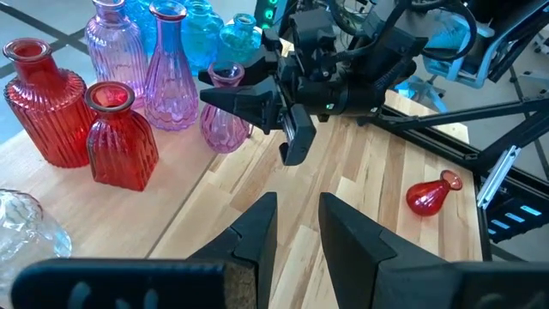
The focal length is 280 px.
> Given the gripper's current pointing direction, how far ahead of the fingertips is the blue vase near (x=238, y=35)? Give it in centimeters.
Approximately 30.1 cm.
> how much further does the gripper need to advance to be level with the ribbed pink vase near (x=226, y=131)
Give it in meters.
About 0.225 m along the axis.
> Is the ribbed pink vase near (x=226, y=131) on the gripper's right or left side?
Looks like left.
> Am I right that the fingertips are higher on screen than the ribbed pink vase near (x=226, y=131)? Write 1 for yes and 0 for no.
0.
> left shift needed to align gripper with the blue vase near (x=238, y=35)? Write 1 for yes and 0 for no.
1
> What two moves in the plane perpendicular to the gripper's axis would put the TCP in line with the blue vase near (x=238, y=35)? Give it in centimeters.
Aligning the claw with the blue vase near (x=238, y=35) in the gripper's frame takes 6.1 cm left and 8.1 cm up.
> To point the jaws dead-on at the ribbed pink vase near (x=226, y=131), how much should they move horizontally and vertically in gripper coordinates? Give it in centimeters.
The gripper should go 7.1 cm left and 3.0 cm down.
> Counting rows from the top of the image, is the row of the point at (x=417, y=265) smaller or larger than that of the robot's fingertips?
The row number is larger for the point at (x=417, y=265).
